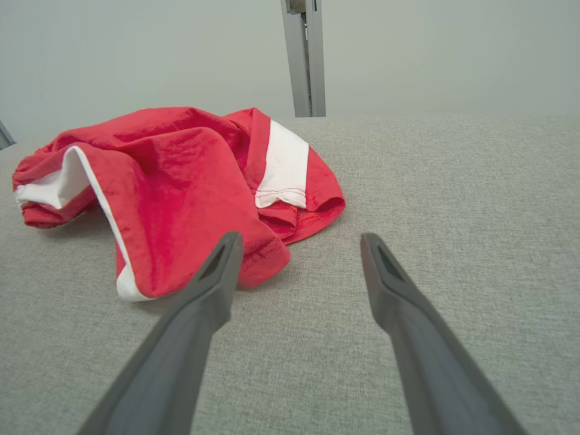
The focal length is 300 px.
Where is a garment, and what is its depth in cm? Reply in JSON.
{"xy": [176, 182], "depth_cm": 22.8}
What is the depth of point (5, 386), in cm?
16.7
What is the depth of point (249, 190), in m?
0.206
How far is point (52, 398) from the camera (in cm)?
15.8
